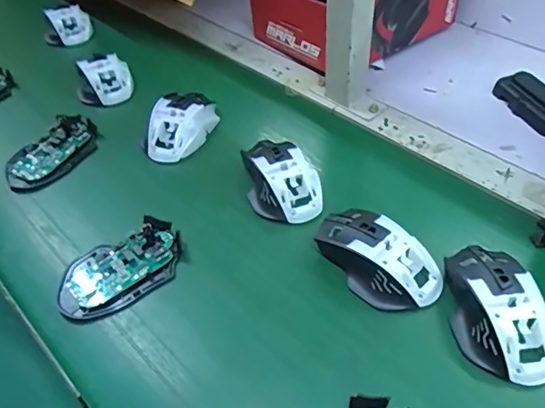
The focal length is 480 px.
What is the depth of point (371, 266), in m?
0.401
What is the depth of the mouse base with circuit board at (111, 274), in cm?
43.6
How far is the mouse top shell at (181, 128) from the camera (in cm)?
56.3
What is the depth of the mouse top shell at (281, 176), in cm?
49.5
